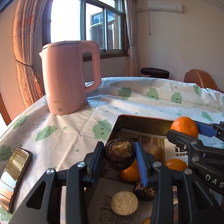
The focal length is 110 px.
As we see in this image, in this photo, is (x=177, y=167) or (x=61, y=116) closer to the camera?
(x=177, y=167)

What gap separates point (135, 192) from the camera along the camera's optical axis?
0.325 feet

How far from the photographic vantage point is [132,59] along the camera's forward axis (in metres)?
2.044

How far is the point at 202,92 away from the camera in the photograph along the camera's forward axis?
30.4 cm

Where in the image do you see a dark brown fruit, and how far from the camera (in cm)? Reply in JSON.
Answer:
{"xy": [119, 154], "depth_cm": 10.0}

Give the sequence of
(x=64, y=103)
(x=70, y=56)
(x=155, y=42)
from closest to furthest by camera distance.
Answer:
1. (x=70, y=56)
2. (x=64, y=103)
3. (x=155, y=42)

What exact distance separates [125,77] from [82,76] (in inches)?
6.65

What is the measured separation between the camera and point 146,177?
6.3 centimetres

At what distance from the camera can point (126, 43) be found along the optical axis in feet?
6.256

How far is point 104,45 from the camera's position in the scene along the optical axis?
153.1 centimetres

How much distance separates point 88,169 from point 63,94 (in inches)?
9.95

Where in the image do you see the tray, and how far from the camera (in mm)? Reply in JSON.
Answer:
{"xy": [144, 120], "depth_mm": 193}

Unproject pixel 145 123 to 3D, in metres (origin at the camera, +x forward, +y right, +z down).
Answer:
(0.196, 0.064, 0.021)

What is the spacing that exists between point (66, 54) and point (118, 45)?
6.929 feet

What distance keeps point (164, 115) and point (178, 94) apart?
0.472 feet

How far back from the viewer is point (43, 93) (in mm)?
717

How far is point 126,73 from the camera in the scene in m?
2.228

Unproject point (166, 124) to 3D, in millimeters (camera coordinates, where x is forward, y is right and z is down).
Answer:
(181, 105, 23)
